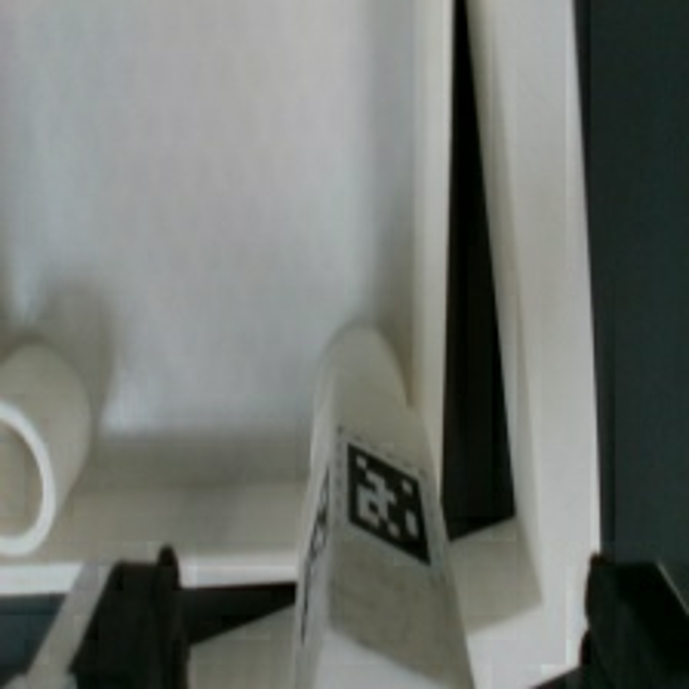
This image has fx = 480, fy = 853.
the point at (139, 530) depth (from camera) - 7 inches
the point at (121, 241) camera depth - 6 inches
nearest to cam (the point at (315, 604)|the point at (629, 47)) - the point at (315, 604)
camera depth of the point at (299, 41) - 6 inches
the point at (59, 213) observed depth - 6 inches
